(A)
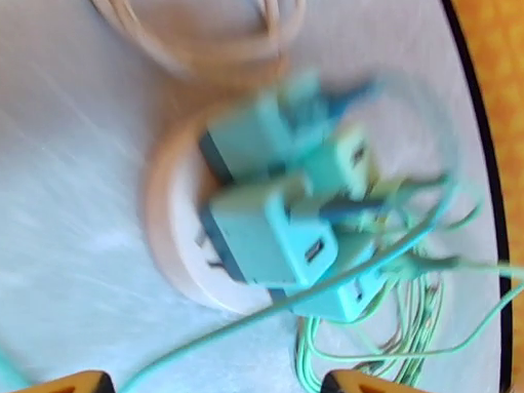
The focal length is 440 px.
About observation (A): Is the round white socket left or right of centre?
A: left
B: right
A

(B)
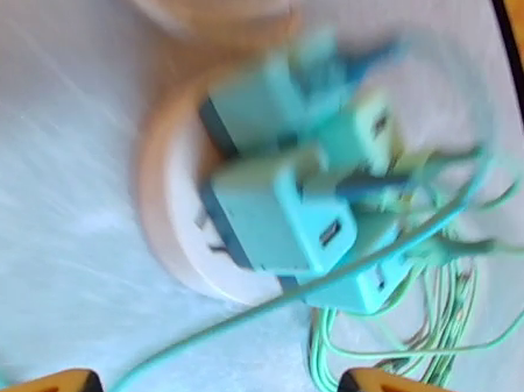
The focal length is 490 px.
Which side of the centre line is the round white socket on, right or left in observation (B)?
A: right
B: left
B

